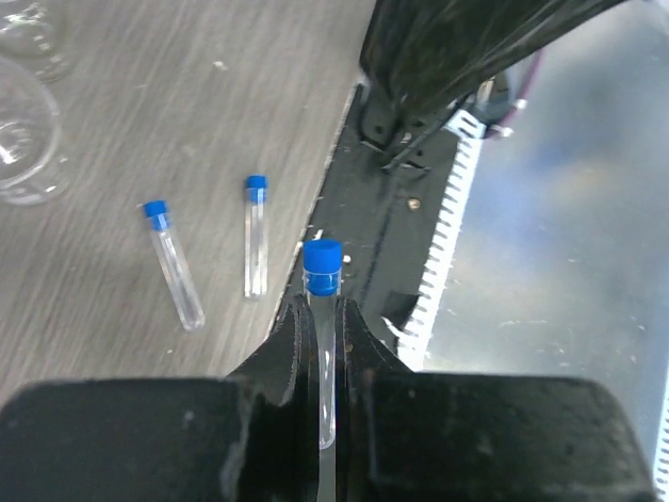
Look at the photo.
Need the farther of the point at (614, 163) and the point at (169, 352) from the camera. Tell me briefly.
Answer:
The point at (614, 163).
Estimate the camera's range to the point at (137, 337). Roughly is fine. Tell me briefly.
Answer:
Somewhere near 25cm.
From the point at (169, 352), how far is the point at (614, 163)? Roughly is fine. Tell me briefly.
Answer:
Around 48cm.
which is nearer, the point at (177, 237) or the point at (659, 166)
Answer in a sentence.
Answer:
The point at (177, 237) is in front.
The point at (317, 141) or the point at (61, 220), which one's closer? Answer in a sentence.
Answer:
I'd say the point at (61, 220).
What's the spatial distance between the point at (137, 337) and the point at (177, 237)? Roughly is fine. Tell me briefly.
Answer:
Best guess: 7cm.
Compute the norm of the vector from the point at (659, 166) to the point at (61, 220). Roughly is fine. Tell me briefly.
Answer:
Close to 60cm.
